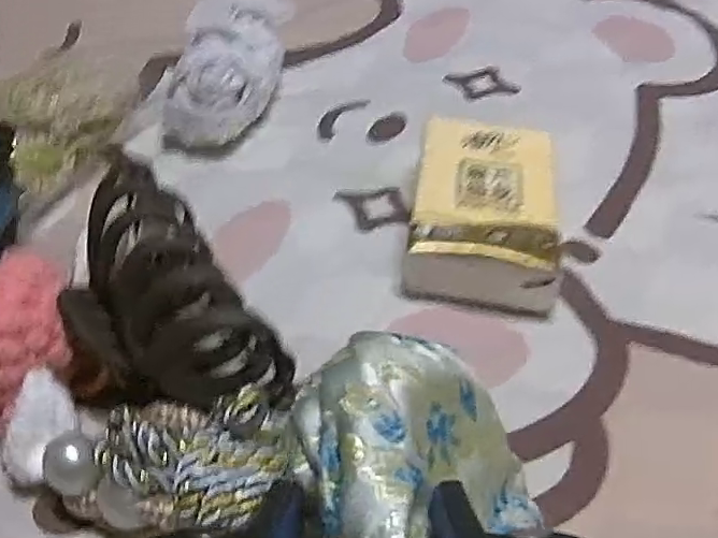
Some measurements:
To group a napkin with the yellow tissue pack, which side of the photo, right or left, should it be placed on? Right
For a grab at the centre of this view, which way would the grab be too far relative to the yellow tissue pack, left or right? Left
